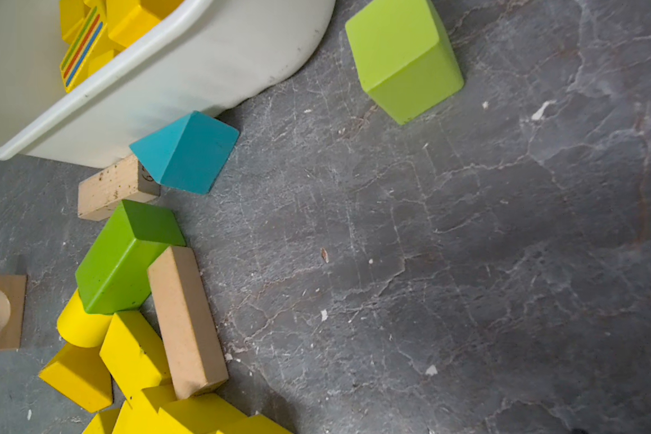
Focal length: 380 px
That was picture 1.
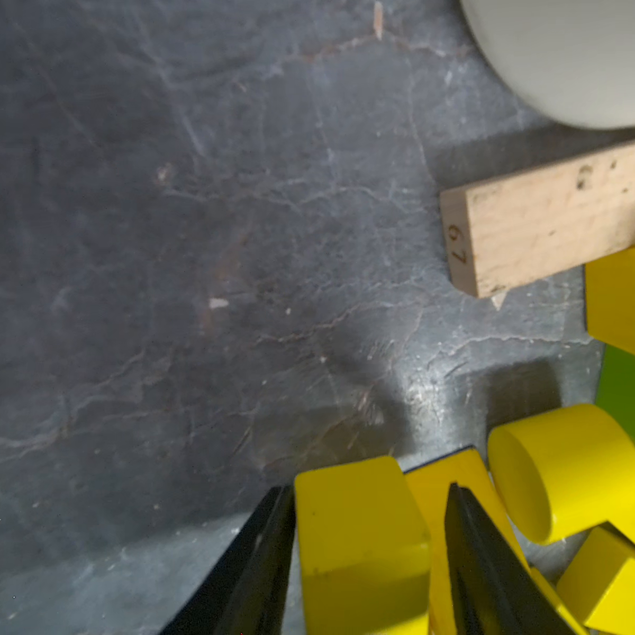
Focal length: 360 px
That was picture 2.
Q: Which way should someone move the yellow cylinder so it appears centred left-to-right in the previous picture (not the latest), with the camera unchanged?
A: Right
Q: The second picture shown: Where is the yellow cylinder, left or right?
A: Right
